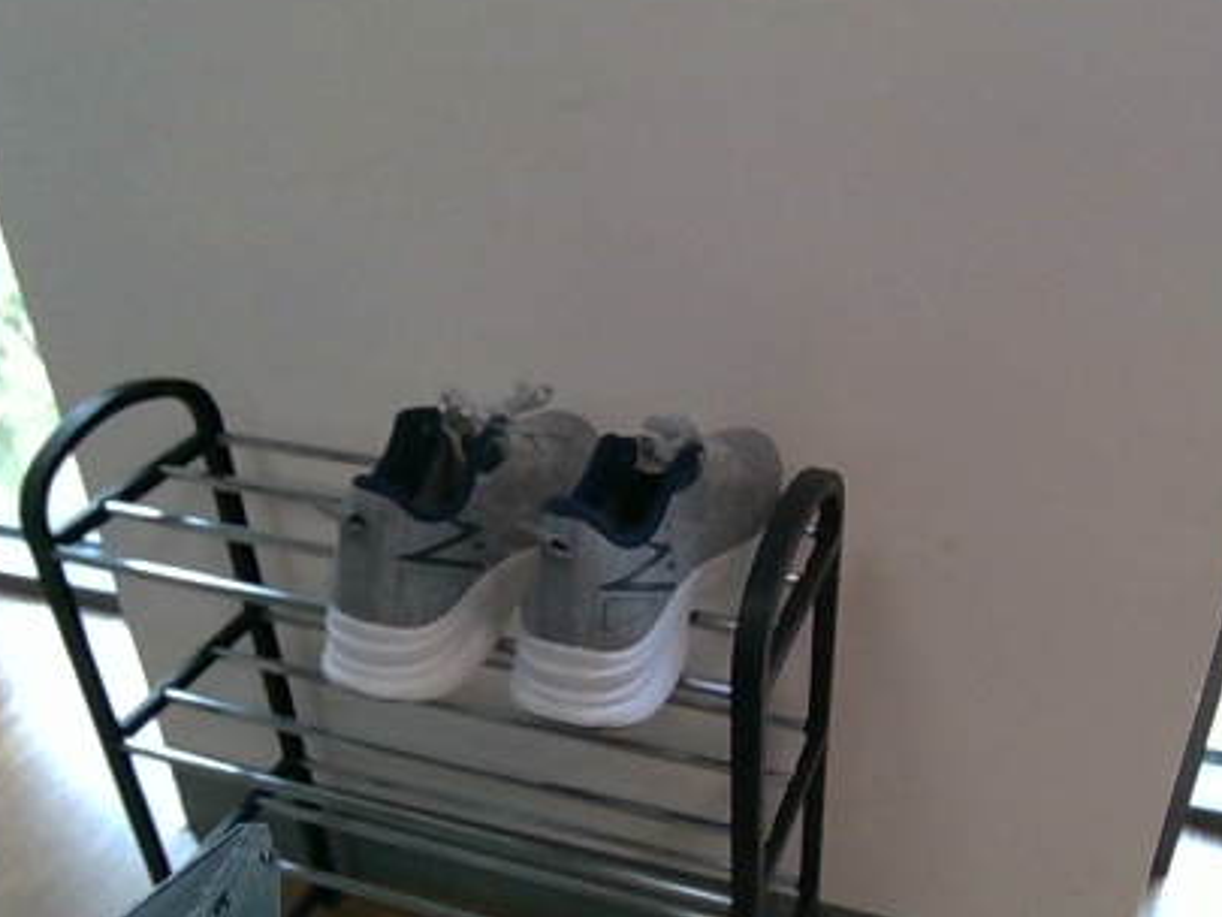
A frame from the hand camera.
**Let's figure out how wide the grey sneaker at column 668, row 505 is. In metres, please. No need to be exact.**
0.08 metres

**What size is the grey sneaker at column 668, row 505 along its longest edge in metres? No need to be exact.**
0.16 metres

